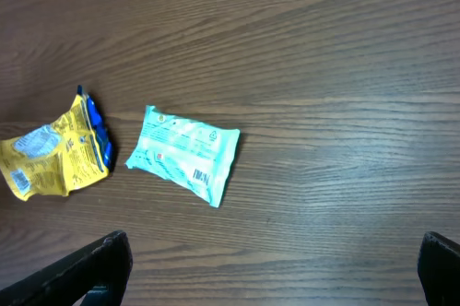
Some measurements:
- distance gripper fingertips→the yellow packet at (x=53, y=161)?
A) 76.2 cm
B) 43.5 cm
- B
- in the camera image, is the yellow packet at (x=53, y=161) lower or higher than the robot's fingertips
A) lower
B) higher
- B
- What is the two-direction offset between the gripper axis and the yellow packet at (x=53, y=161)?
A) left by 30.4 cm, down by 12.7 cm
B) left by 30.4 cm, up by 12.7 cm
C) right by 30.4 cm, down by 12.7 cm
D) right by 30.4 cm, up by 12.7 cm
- A
